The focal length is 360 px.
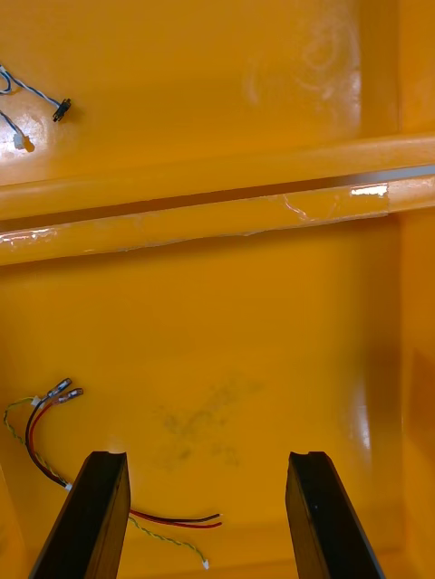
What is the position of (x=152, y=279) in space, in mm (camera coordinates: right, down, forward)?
(-37, -7, 233)

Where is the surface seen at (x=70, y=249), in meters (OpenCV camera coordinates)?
(-0.064, -0.018, 0.164)

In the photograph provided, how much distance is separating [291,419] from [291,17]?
0.837ft

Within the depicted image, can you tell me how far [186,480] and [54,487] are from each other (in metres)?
0.10

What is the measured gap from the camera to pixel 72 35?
0.657 ft

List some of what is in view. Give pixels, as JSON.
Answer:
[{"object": "red cable", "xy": [31, 433]}]

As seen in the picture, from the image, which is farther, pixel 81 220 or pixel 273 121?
pixel 273 121

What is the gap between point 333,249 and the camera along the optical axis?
231mm

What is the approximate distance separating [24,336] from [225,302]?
0.14 meters

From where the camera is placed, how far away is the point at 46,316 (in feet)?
0.78

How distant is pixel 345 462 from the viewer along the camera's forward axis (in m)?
0.27

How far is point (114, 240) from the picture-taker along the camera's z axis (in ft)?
0.54

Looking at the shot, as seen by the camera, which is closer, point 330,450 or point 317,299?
point 317,299

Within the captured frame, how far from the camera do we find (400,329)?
0.794 ft

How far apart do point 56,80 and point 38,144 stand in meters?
0.04

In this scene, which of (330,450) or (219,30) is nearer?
(219,30)

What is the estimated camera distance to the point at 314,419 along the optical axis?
0.26 m

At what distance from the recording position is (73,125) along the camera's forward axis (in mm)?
211
